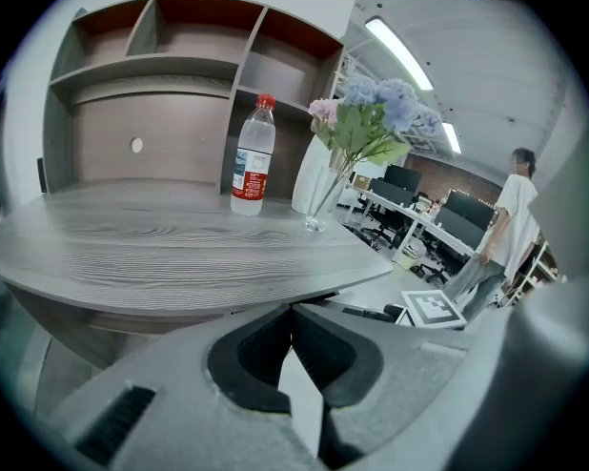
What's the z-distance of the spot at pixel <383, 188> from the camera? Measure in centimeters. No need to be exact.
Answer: around 207cm
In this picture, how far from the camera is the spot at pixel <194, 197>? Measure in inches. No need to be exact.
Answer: around 11in
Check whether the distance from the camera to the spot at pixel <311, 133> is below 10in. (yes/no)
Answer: no
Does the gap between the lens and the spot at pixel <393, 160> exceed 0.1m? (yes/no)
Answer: yes
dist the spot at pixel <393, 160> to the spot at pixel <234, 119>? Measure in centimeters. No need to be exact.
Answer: around 44cm
